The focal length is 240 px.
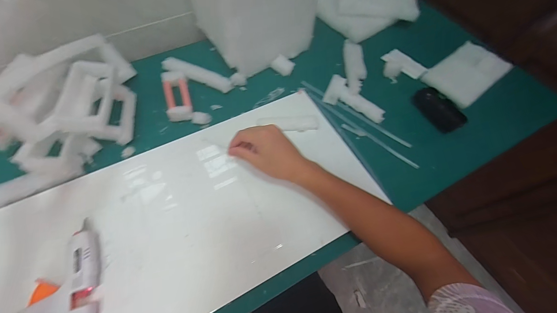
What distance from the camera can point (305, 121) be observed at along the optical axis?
1.623 ft

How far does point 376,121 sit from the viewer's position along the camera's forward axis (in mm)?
503

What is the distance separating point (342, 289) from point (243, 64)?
0.96 meters

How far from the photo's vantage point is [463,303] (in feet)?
0.84

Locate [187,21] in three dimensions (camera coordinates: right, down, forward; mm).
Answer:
(-231, -343, 610)

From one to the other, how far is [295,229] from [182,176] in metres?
0.22

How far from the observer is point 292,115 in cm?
50.0

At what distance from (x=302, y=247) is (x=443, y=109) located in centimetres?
42.2

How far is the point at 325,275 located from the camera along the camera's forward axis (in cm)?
100.2

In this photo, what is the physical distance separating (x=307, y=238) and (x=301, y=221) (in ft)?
0.10

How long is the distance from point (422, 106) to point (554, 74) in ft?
1.39

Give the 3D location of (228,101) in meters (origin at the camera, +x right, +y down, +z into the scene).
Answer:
(-0.110, -0.122, 0.529)

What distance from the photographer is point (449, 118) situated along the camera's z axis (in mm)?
498

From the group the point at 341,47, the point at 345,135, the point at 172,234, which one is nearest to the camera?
the point at 172,234

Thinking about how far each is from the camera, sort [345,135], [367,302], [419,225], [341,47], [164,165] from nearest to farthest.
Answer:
1. [419,225]
2. [164,165]
3. [345,135]
4. [341,47]
5. [367,302]

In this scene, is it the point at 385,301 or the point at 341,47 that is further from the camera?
the point at 385,301

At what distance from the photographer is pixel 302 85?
552 mm

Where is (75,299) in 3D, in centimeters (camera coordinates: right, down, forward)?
(-27.2, 19.2, 32.3)

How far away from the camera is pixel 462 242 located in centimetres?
113.7

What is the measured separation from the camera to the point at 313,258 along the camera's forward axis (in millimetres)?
378

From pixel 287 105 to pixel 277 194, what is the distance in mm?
204

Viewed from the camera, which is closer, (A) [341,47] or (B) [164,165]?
(B) [164,165]
